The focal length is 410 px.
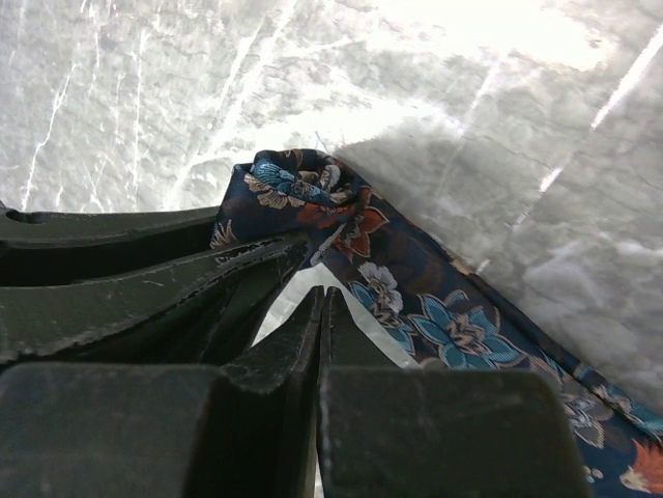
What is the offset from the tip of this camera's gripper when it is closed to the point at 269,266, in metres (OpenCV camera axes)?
(-0.017, -0.012, -0.019)

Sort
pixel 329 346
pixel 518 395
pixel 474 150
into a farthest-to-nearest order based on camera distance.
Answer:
1. pixel 474 150
2. pixel 329 346
3. pixel 518 395

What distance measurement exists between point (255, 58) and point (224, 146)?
5.0cm

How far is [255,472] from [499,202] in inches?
4.91

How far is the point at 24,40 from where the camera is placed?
0.313 m

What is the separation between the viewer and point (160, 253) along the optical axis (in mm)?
122

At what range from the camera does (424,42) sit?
146 millimetres

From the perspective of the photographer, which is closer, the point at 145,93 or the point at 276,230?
the point at 276,230

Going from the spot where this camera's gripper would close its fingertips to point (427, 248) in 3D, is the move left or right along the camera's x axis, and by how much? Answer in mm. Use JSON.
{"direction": "right", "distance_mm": 39}

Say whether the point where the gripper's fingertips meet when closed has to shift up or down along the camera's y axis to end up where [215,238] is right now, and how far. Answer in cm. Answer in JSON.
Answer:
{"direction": "up", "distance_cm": 2.1}

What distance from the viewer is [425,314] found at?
159 mm

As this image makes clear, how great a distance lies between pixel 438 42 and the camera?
5.64 inches

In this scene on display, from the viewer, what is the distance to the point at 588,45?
120 millimetres

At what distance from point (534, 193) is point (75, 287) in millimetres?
137

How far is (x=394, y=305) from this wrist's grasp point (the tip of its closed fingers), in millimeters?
34

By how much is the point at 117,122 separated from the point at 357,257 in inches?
8.02

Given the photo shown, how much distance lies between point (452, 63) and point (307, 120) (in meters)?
0.069

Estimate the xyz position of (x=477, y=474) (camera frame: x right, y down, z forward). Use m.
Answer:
(0.010, 0.016, 0.029)

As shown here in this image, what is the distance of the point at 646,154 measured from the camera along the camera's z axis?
11.9 centimetres

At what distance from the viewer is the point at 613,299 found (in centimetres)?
13.4

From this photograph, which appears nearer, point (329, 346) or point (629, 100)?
point (329, 346)

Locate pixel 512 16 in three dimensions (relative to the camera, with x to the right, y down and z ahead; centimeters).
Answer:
(5.5, -7.4, 12.9)

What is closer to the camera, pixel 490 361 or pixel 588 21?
pixel 588 21

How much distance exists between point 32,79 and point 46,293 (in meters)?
0.336

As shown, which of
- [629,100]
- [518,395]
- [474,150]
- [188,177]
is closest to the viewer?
[518,395]

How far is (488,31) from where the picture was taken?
0.134 meters

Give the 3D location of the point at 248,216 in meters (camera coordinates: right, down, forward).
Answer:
(-0.028, -0.009, 0.124)
